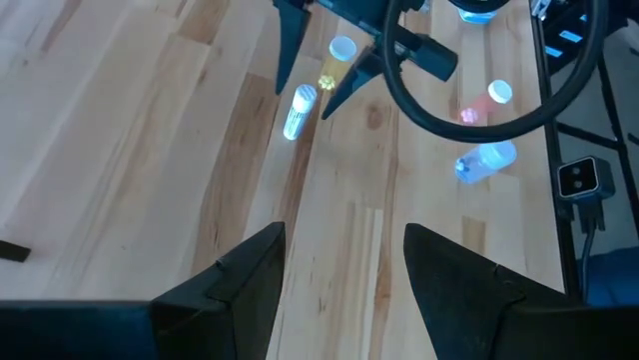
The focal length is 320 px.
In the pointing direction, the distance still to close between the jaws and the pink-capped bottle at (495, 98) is 27.1 cm.
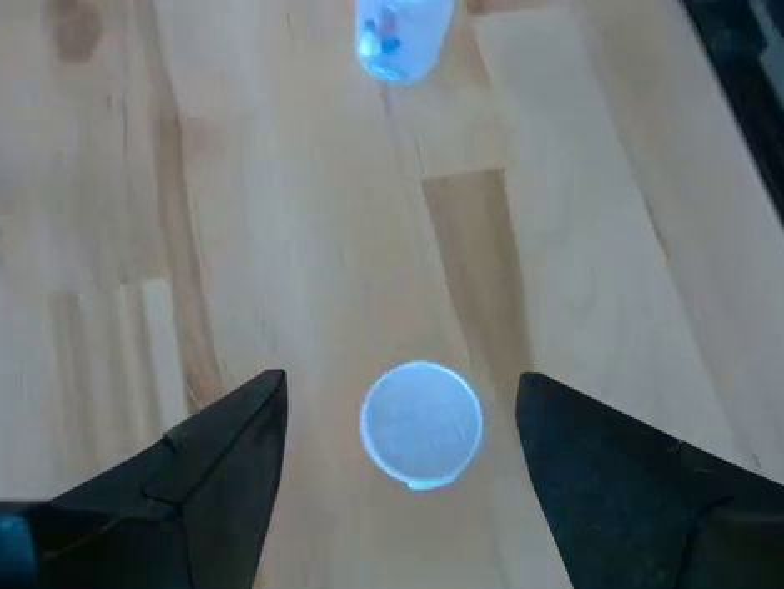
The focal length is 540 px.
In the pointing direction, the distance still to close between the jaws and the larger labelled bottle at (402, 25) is 10.8 cm.
